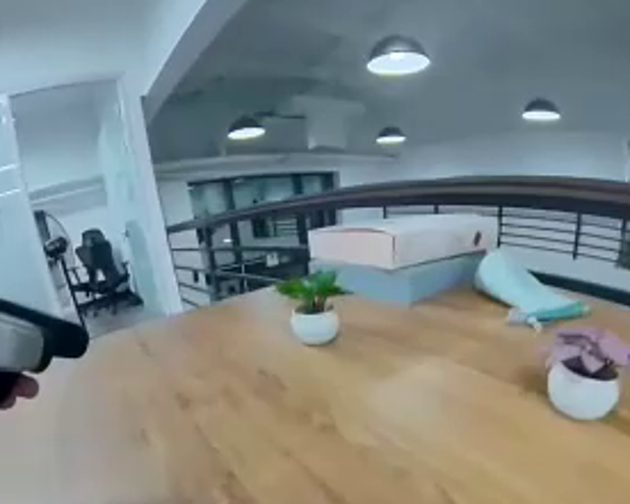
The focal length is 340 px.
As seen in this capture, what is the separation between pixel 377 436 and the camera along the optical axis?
0.235 m

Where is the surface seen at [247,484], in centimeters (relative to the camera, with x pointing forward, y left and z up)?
(19.0, 4.5, -15.1)

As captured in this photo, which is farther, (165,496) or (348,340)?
(348,340)

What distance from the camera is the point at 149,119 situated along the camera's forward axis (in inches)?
131.18

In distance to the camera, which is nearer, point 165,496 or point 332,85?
point 165,496

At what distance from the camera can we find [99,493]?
0.180 metres

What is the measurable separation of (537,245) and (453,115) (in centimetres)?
252.5

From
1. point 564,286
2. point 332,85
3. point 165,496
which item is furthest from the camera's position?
point 332,85

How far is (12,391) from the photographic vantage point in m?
0.177

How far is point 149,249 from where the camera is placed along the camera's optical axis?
293.7cm

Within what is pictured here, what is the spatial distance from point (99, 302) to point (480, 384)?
5.155 metres

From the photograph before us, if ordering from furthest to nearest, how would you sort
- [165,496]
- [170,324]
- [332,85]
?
[332,85] → [170,324] → [165,496]

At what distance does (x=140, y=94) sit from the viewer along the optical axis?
287.5 cm

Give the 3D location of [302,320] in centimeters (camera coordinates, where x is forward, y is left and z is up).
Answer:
(42.1, 1.5, -8.2)

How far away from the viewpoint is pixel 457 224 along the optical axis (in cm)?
66.2

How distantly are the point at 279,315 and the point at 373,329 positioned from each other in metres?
0.172

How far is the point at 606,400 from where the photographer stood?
217 mm

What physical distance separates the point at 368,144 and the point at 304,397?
262.24 inches

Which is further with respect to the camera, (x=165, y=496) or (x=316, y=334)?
(x=316, y=334)

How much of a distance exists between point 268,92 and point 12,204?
13.609ft

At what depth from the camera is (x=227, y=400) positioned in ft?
1.012

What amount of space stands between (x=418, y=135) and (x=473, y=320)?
6748 millimetres

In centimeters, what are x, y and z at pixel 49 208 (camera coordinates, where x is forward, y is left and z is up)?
(433.8, 362.7, 89.1)
